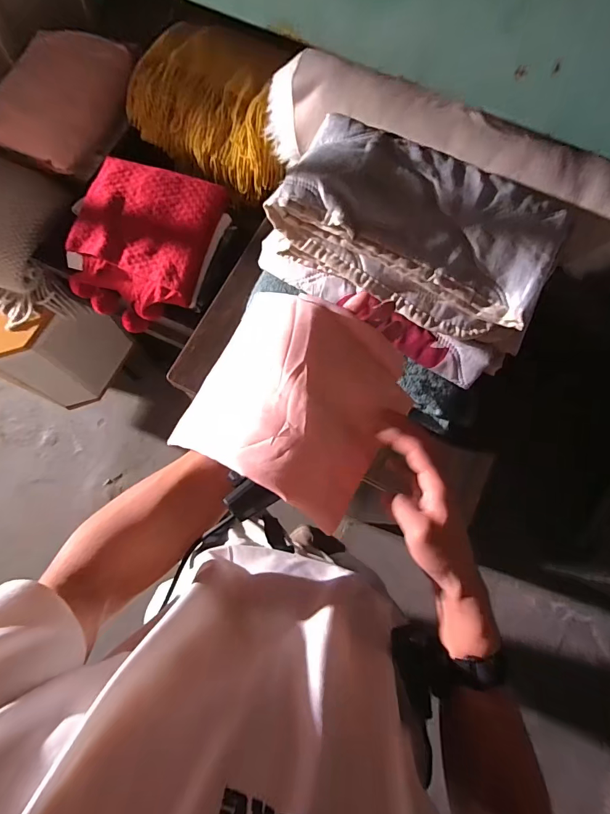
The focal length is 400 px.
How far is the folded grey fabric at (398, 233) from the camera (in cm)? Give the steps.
Edge pixels: (286, 170), (543, 286)
Actual span ≈ 37.4 cm
Span in the image = √((543 - 286)² + (286 - 170)²) = 282 px
Distance from the camera = focal length · actual span / span in the image = 400 · 37.4 / 282 = 53.0 cm
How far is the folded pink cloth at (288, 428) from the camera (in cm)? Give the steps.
Edge pixels: (354, 317), (254, 482)
Actual span ≈ 20.2 cm
Span in the image = √((354 - 254)² + (482 - 317)²) = 193 px
Distance from the camera = focal length · actual span / span in the image = 400 · 20.2 / 193 = 41.9 cm
